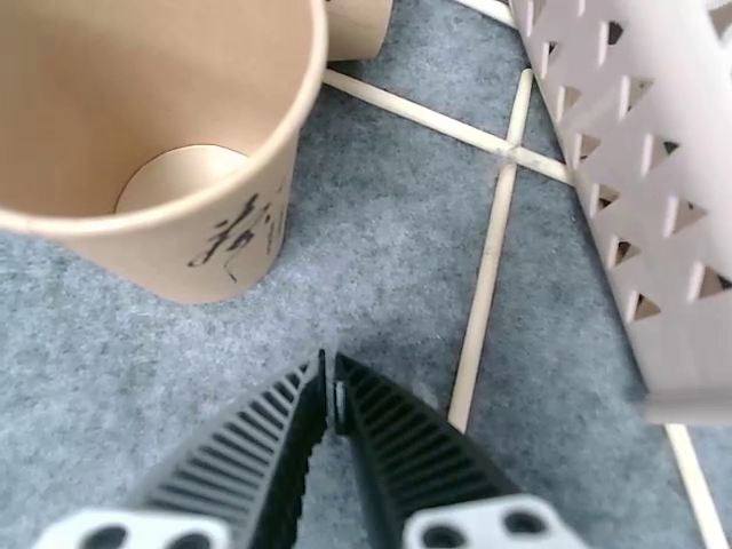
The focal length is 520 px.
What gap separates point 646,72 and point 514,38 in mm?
85

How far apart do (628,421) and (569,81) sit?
4.30 inches

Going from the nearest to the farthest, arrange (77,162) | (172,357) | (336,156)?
1. (77,162)
2. (172,357)
3. (336,156)

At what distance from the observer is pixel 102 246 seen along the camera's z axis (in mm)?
83

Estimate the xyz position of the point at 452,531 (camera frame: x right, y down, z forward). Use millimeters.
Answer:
(12, 35, 70)

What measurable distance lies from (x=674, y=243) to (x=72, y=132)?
154 mm

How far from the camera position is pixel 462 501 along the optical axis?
80 mm

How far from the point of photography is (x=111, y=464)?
148 mm

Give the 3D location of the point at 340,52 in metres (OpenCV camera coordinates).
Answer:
(-0.008, -0.073, 0.169)

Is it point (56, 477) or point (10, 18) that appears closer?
point (10, 18)

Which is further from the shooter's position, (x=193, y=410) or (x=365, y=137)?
(x=365, y=137)

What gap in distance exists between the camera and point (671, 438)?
16.0 cm

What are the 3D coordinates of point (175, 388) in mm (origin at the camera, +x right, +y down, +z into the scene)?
(-57, 34, 155)

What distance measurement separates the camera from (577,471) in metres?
0.16

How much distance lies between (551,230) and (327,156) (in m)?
0.08

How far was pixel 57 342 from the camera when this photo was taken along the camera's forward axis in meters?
0.16

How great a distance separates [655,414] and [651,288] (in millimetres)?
39

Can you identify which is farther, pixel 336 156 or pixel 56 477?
pixel 336 156

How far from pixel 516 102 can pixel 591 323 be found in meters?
0.08

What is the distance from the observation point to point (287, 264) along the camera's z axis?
169 mm

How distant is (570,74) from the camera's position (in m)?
0.17

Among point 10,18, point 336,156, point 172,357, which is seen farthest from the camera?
point 336,156

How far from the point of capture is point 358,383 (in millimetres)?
119
